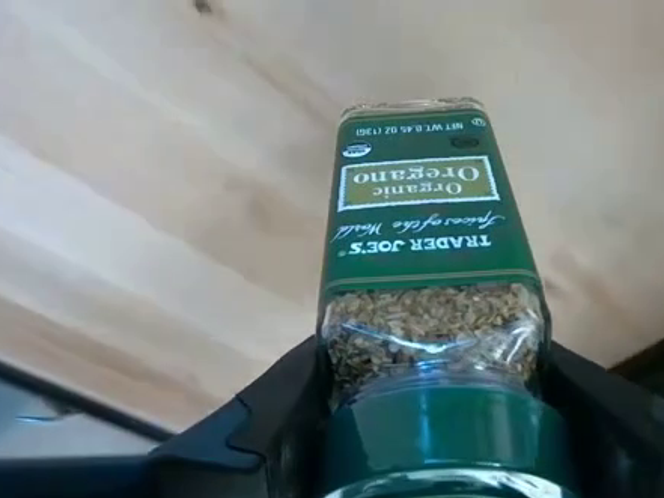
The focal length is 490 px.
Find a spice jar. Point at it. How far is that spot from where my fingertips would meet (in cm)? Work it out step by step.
Where the fingertips would meet: at (432, 355), depth ≈ 10.9 cm
Spice jar: at (447, 458), depth ≈ 6.5 cm
Ahead = object depth - fingertip depth = 6.5 - 10.9 = -4.4 cm
Right of the fingertips ≈ -0.2 cm
Down from the fingertips ≈ 0.6 cm
Straight-line distance = √(ahead² + right² + down²) = √((-4.4)² + (-0.2)² + 0.6²) = 4.4 cm
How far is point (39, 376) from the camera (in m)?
0.261
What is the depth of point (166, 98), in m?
0.161
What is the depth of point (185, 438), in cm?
6.3
